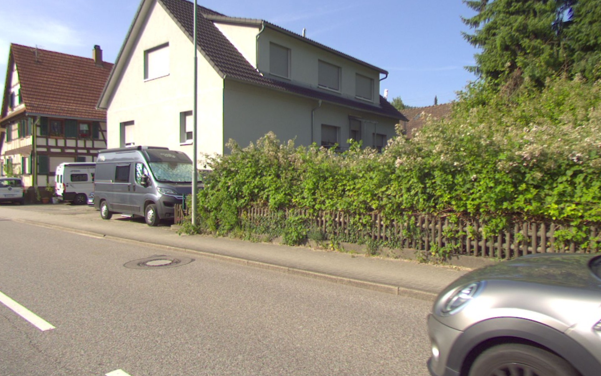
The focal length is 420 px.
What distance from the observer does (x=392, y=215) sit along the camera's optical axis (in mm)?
7305

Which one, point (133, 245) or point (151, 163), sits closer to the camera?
point (133, 245)

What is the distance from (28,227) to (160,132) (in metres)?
5.79

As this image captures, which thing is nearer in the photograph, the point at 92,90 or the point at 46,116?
the point at 46,116

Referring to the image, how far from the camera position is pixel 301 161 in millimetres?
9804

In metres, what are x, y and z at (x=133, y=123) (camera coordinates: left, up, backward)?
(7.57, 2.87, -18.84)

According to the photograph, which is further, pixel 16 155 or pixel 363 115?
pixel 16 155

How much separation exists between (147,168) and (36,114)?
19328 millimetres

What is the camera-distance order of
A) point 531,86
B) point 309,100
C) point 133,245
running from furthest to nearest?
point 309,100 → point 531,86 → point 133,245

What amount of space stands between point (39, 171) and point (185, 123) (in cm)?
1720

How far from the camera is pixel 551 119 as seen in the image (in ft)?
36.4

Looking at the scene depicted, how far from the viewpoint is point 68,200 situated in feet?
85.9

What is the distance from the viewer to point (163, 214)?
40.8 ft

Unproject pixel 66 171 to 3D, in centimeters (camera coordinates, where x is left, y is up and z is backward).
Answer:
(1458, 99, -2605)

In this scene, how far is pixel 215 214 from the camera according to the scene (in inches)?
416

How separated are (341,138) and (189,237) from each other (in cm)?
1140

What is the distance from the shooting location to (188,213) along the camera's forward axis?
11541 mm

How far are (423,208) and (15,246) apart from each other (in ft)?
32.1

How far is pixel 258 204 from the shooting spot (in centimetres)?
973

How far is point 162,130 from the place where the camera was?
674 inches

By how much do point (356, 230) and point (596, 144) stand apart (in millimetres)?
3898

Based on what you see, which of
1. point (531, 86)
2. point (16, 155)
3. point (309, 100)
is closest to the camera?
point (531, 86)

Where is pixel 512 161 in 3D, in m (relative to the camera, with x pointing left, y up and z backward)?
(-3.12, 0.38, -6.10)
